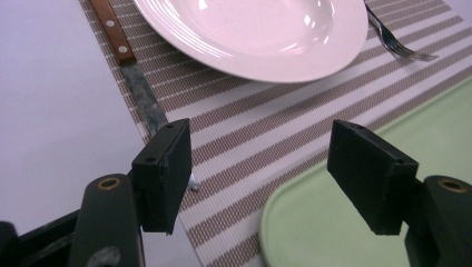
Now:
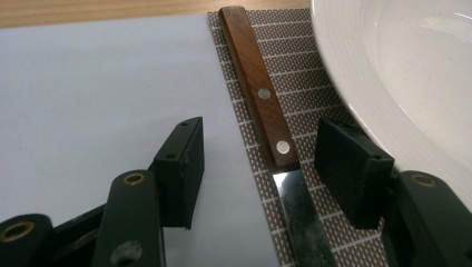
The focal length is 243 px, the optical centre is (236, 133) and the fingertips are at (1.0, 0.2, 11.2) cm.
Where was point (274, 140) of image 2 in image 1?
[117, 46]
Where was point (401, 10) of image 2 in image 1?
out of view
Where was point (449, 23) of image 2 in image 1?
out of view
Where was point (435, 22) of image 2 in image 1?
out of view
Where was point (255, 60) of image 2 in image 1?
[102, 4]
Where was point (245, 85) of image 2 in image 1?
[99, 21]
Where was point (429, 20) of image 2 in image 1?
out of view
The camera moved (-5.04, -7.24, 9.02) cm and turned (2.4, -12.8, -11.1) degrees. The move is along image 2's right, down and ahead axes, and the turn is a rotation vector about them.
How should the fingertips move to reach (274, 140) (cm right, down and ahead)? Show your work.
Same point in image 1: (117, 46)
Lens distortion: small
Corrected for the turn = (117, 46) rotated by (-2.4, 12.8, 11.1) degrees = (195, 48)
Shift in y = 48 − 140 = -92 px
Pixels from centre = 48 − 133 = -85 px
Depth = (focal length × move down − pixels from centre × move ahead) / shift = (243 × (-7.24) − (-85) × 9.02) / (-92) = (-1759.32 − (-766.7)) / (-92) = -992.62 / (-92) = 10.8 cm
Right of the camera = (x − centre x) × depth / focal length = (274 − 236) × 10.8 / 243 = 1.7 cm
Down from the camera = (y − centre y) × depth / focal length = (140 − 133) × 10.8 / 243 = 0.3 cm
From the fingertips = (right, down, depth) − fingertips = (1.7, 0.3, 10.8) − (1.0, 0.2, 11.2) = (0.7, 0.1, -0.4) cm
Would closing now pinch that exact spot? yes
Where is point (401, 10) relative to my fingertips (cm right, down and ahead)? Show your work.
Same point in image 1: out of view, so can't triangulate
Estimated depth ≈ 14.9 cm
Right of the camera ≈ 10.3 cm
Down from the camera ≈ -7.7 cm
From the fingertips = (right, down, depth) − fingertips = (10.3, -7.7, 14.9) − (1.0, 0.2, 11.2) = (9.3, -7.9, 3.7) cm
Would closing now pinch that exact spot? no
